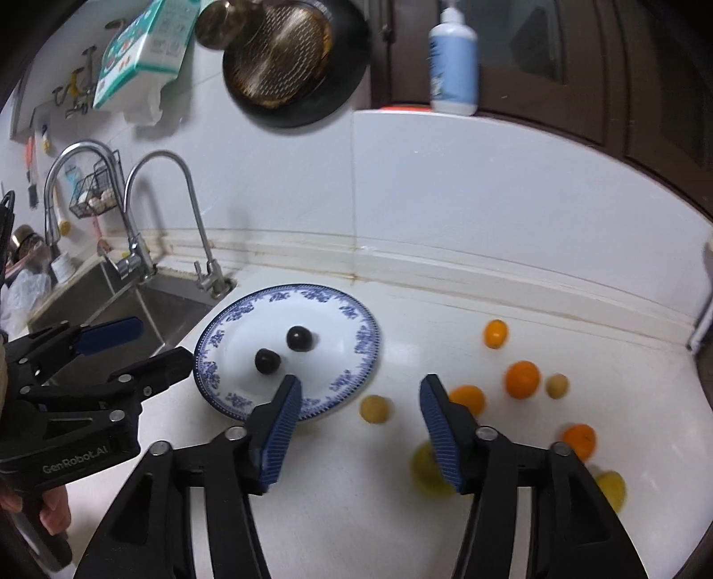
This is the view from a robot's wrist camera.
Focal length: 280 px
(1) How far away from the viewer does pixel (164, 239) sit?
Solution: 53.6cm
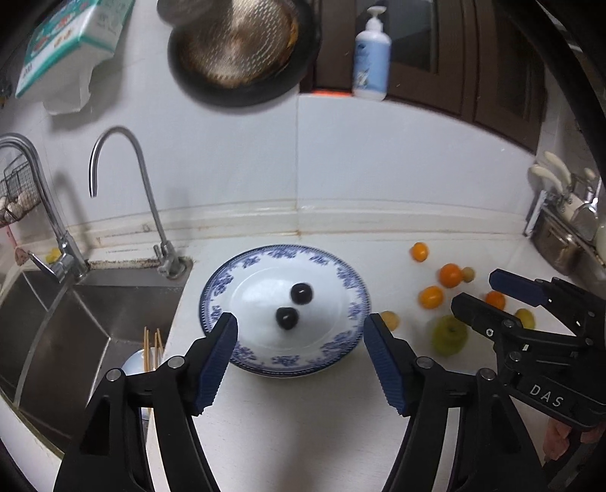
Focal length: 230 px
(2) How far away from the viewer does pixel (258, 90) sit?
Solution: 26.2cm
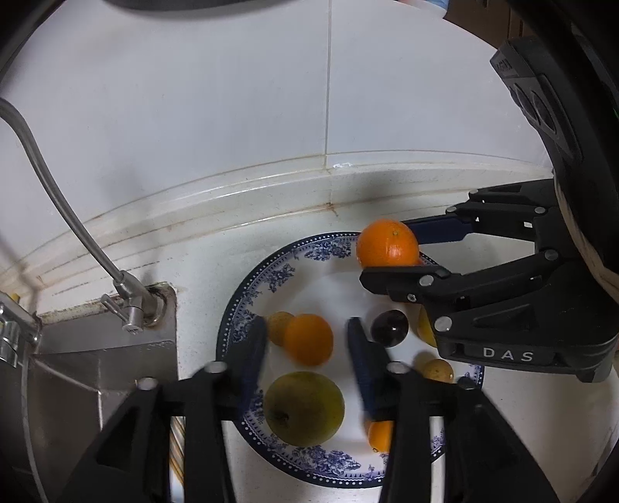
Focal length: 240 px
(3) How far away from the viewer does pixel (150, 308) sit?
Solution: 19.8cm
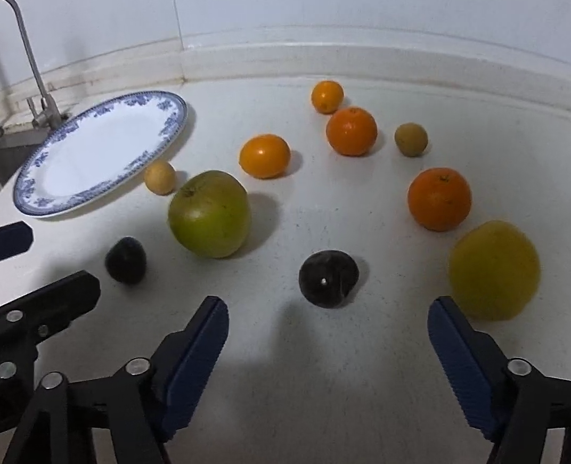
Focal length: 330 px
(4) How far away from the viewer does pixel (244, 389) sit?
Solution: 14.4cm
